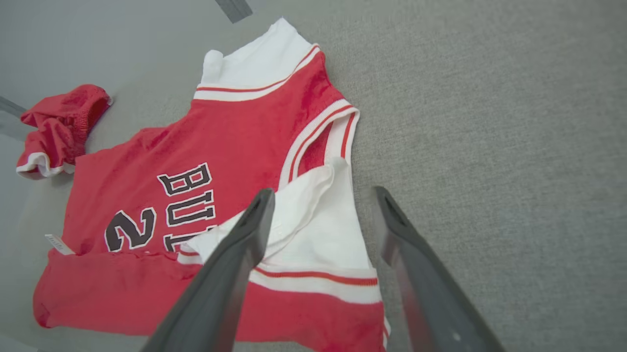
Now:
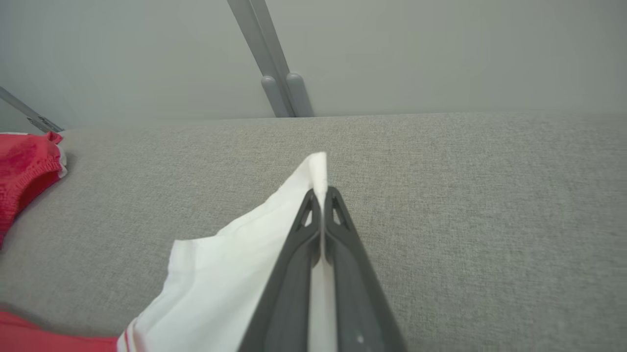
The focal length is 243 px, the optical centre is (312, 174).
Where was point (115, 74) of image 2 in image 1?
[119, 65]
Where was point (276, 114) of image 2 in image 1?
hidden
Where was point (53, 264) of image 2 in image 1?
[124, 128]
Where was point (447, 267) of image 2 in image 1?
[338, 11]
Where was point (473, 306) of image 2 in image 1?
[350, 16]
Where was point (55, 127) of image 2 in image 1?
hidden
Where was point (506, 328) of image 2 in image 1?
[366, 15]
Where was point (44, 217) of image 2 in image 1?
[108, 122]
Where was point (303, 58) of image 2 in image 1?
out of view
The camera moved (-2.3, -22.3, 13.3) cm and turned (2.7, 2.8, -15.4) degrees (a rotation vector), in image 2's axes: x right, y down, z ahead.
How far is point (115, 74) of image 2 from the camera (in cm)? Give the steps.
In image 1: (119, 65)
Lens distortion: too large to triangulate
Depth by eye ≈ 67.3 cm
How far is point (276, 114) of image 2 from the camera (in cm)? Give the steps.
In image 1: hidden, so can't triangulate
Depth by eye ≈ 67.9 cm
